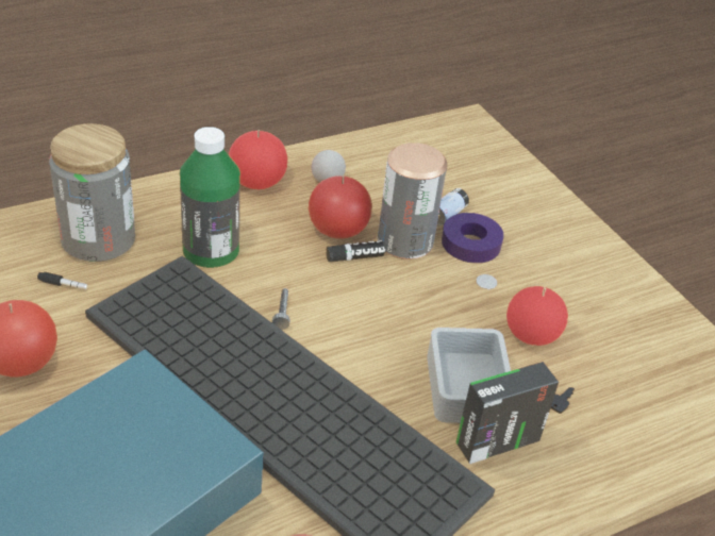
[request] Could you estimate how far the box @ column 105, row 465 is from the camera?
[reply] 82.5 cm
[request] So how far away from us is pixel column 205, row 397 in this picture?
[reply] 94.6 cm
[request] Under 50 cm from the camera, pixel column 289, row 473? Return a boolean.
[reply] false
